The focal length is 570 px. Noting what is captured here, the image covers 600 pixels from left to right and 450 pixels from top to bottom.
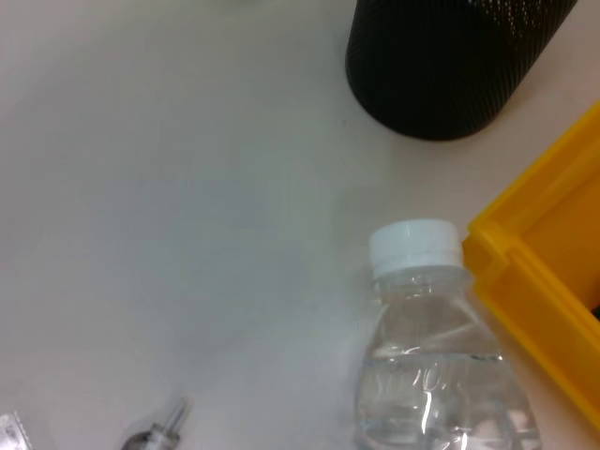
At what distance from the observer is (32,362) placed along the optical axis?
0.703 feet

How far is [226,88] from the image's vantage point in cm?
26.4

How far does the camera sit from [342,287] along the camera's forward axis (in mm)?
234

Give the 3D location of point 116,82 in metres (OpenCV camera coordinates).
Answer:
(-0.086, -0.065, 0.261)

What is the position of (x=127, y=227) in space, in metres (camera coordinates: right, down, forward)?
(-0.074, 0.000, 0.236)

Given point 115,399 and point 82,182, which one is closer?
point 115,399

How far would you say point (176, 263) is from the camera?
0.762 feet

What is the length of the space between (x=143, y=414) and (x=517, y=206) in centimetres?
15.0

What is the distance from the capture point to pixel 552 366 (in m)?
0.197

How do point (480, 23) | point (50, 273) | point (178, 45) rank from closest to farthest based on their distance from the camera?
1. point (480, 23)
2. point (50, 273)
3. point (178, 45)

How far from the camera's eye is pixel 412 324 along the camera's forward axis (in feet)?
0.644

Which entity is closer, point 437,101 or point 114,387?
point 114,387

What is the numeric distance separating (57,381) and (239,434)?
70 mm

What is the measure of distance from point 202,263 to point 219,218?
21 mm

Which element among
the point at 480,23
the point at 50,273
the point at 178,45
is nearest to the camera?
the point at 480,23

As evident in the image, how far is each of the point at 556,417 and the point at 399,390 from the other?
2.86 inches

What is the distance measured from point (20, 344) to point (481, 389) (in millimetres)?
168

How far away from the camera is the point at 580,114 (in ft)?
0.903

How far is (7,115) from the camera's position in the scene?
0.250 meters

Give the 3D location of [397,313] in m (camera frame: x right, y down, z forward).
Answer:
(0.032, 0.031, 0.199)

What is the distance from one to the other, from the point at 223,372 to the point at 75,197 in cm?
9.6

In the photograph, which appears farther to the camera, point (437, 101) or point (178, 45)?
point (178, 45)

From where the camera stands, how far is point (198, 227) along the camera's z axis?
0.239m
